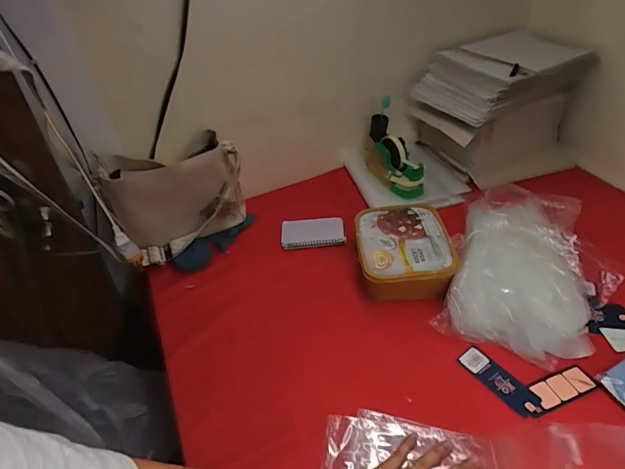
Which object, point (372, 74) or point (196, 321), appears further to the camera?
point (372, 74)

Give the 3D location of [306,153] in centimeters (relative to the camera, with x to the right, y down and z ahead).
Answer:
(-2.0, -24.7, 124.8)

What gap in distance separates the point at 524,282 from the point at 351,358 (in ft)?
1.001

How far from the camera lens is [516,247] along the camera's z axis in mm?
664

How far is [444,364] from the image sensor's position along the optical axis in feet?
2.195

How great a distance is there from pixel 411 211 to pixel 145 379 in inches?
24.73

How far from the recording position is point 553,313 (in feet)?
2.055

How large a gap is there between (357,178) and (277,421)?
0.638m

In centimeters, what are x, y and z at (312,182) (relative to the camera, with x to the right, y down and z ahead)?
(0.1, -13.2, 103.9)

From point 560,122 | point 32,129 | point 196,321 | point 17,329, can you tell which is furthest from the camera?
point 560,122

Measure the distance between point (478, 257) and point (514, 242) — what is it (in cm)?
6.3

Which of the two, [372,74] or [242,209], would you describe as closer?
[242,209]

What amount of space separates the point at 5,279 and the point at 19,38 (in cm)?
41.8

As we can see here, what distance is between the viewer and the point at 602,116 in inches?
38.33

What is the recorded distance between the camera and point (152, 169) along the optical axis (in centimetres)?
78.3

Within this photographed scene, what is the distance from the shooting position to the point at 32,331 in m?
0.861

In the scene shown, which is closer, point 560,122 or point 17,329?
point 17,329

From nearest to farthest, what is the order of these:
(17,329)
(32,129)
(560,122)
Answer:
(32,129), (17,329), (560,122)

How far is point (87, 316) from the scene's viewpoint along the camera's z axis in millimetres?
912

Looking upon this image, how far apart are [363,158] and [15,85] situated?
2.401ft

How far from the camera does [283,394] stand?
64.5cm

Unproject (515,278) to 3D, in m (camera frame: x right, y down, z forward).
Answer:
(0.322, 0.069, 0.649)

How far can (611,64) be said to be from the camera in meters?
0.892
